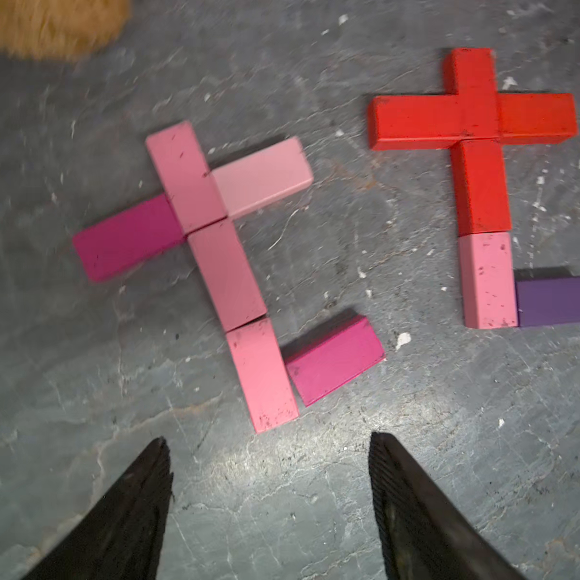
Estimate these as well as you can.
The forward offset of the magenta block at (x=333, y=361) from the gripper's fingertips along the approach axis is 9.7 cm.
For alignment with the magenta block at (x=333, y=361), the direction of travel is right.
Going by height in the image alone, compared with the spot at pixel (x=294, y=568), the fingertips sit higher.
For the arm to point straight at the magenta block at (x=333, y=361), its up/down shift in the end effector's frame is 4.7 cm down.
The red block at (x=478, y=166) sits 22.1 cm from the camera.
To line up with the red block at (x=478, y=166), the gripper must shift right.
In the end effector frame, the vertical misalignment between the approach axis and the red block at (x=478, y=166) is 5.3 cm up.
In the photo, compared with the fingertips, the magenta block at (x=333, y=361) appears higher.
